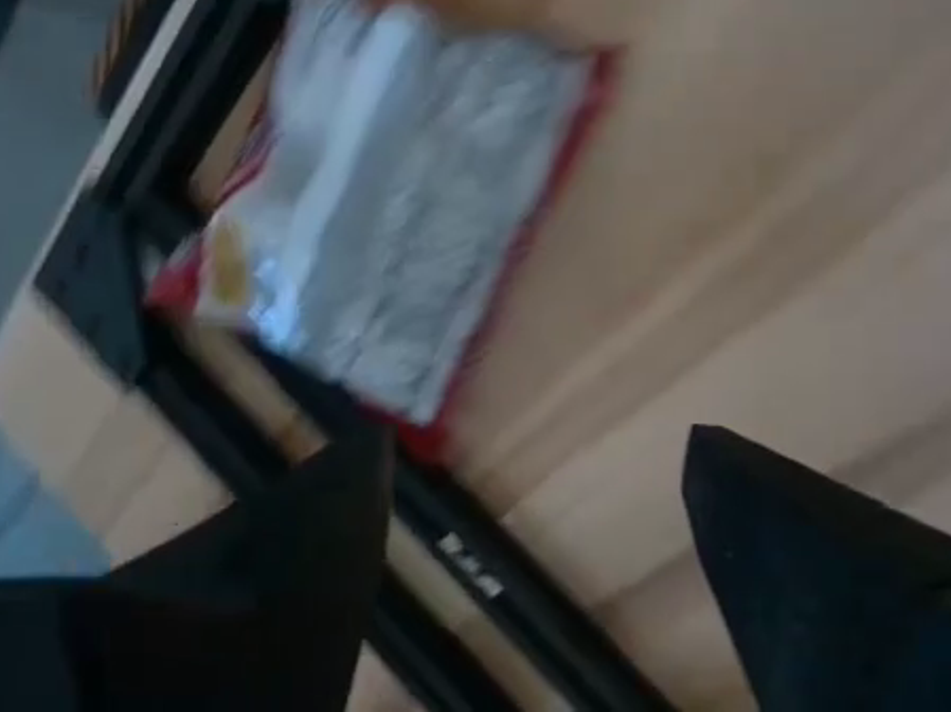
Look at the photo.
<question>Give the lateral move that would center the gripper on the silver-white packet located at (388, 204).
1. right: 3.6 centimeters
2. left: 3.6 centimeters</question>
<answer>2</answer>
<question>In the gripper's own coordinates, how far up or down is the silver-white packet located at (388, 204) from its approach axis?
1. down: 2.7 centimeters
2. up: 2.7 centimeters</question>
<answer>2</answer>
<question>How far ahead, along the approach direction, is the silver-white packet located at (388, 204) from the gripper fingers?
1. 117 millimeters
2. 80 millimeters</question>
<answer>2</answer>
